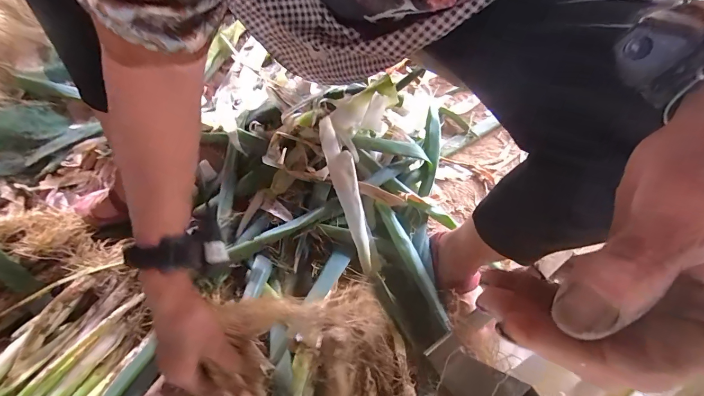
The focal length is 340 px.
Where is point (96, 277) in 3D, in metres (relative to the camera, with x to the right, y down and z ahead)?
(-0.405, 0.126, 0.543)

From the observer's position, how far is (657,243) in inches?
4.40

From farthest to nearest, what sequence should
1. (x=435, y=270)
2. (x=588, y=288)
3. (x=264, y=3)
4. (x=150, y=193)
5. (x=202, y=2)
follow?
(x=435, y=270) → (x=264, y=3) → (x=150, y=193) → (x=202, y=2) → (x=588, y=288)

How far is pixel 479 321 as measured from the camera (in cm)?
44.3

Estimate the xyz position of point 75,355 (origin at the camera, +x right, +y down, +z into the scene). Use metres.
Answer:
(-0.396, 0.226, 0.492)

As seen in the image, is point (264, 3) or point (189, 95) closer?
point (189, 95)

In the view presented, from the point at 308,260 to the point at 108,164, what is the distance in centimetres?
46.2

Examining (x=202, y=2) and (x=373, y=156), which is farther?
(x=373, y=156)

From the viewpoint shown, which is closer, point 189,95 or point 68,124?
point 189,95

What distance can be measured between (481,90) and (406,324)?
386 mm

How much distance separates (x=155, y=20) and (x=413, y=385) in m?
0.553

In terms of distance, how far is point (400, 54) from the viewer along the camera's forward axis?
1.278 ft

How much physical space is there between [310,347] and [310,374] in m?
0.040

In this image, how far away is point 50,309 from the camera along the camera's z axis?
0.506 m

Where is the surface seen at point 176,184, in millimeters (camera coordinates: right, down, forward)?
(-179, -14, 348)

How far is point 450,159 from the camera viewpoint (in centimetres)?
72.5

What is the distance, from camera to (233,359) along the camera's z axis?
1.268 feet

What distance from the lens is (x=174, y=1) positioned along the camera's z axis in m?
0.264

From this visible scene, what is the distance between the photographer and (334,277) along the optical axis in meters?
0.570

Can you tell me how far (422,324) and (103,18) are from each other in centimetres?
55.6

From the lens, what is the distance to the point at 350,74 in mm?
478

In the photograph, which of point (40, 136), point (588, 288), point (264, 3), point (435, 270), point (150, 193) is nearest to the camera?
point (588, 288)

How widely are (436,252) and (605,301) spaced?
19.19 inches
